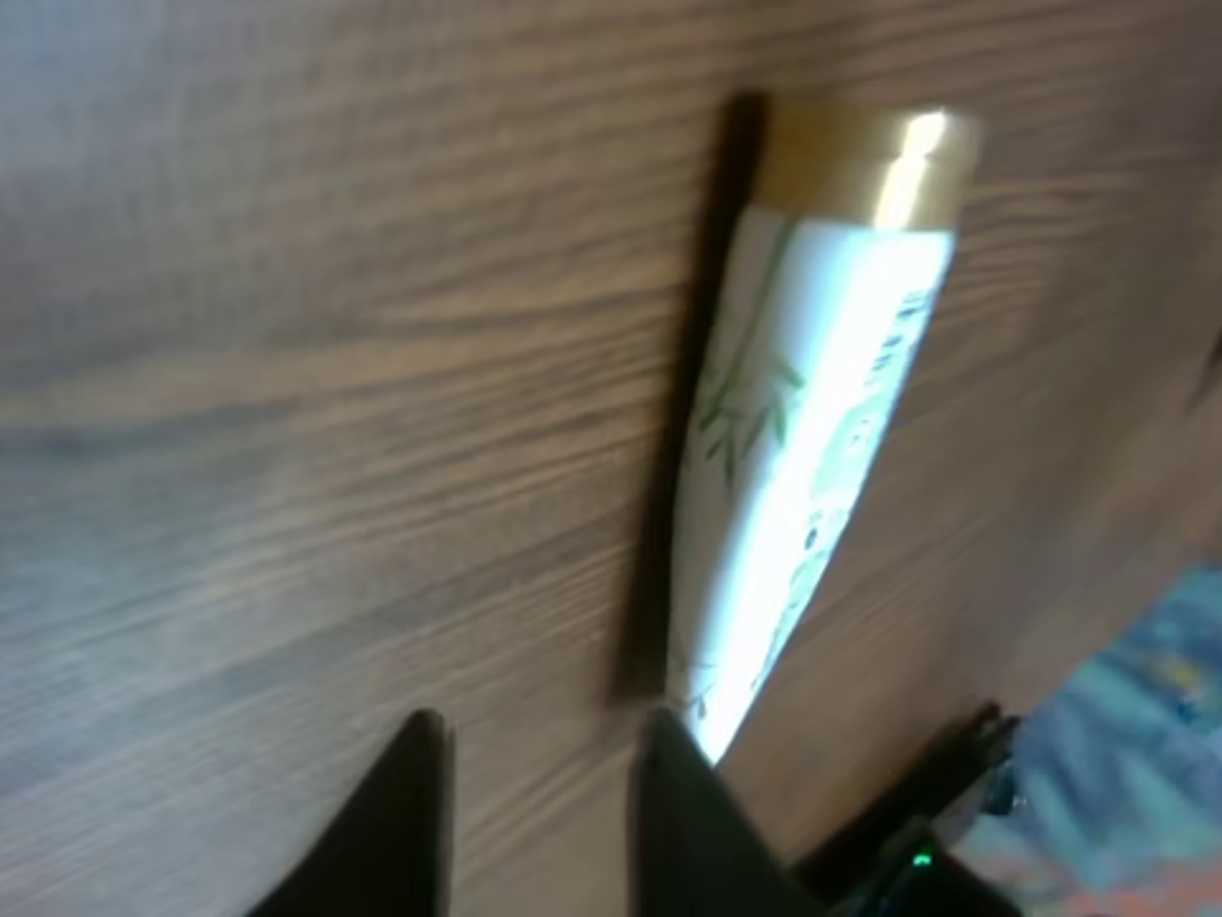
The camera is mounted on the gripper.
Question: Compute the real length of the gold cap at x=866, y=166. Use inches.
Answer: approx. 1.9 inches

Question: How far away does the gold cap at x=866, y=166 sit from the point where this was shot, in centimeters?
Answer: approx. 18.3 centimeters

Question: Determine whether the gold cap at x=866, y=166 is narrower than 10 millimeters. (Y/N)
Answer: N

